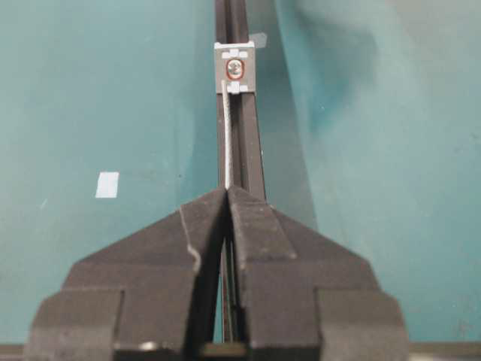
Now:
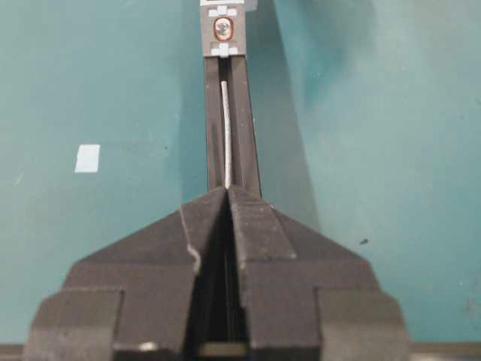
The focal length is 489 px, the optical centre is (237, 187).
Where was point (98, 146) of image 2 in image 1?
[116, 173]
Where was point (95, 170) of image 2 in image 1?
[114, 196]
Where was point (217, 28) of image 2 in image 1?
[229, 68]
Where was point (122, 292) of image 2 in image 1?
on the gripper
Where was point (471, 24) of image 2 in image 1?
[466, 64]
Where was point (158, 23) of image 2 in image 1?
[174, 61]
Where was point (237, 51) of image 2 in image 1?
[247, 88]
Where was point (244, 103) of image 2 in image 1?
[253, 136]
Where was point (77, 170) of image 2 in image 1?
[97, 195]
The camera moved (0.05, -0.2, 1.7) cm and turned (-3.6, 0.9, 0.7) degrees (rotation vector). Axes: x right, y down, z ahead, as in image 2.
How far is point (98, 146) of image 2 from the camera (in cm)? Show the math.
Match in image 1: (116, 173)
Lens distortion: small
Without the rotation = (116, 173) rotated by (3.6, -0.9, -0.7) degrees = (107, 144)
Disparity in x = 107 - 98 = 9 px, too small to triangulate
Estimated depth ≈ 23.8 cm
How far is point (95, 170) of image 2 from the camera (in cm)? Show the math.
Match in image 1: (114, 196)
Lens distortion: small
Without the rotation = (114, 196) rotated by (3.6, -0.9, -0.7) degrees = (106, 167)
Disparity in x = 106 - 95 = 11 px
Pixels from centre = 106 - 237 = -131 px
Depth = (focal length · move right - pixels from centre · move ahead) / disparity = (489 · 0.05 - (-131) · 1.7) / 11 = (24.45 - (-222.7)) / 11 = 247.15 / 11 = 22.5 cm
